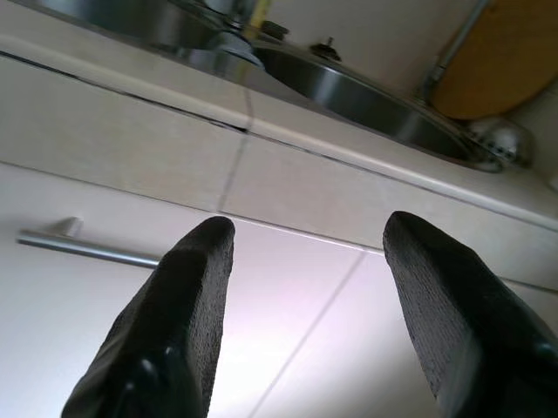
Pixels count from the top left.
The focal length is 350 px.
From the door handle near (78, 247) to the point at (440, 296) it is 252 mm.
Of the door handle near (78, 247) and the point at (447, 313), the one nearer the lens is the point at (447, 313).
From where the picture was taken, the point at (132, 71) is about 222 mm away.
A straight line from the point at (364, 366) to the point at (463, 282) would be 445 mm long.
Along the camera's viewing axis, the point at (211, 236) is 87 mm out.
